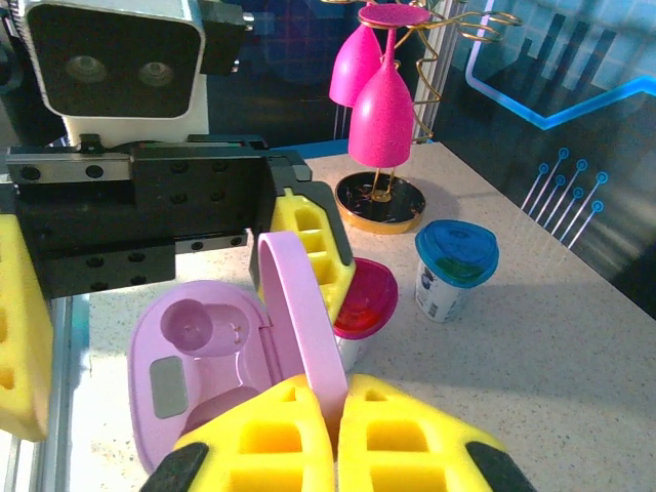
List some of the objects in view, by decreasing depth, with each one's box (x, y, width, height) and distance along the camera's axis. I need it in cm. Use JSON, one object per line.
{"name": "pink wine glass", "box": [329, 25, 52, 83], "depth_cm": 60.6}
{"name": "pink wine glass", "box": [348, 4, 82, 164], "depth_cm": 47.2}
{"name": "blue lid container", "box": [415, 220, 84, 69], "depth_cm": 46.6}
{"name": "red lid container", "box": [334, 258, 65, 82], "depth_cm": 39.7}

